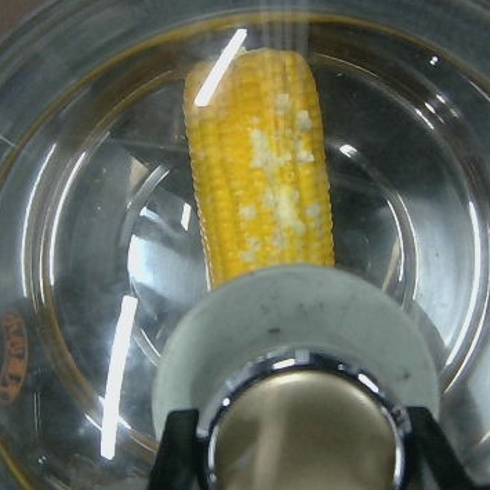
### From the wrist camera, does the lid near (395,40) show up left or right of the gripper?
right

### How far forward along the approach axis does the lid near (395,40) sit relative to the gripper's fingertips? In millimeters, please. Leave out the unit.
48

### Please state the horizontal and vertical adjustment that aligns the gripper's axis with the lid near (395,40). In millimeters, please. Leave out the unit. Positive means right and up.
[32, 105]

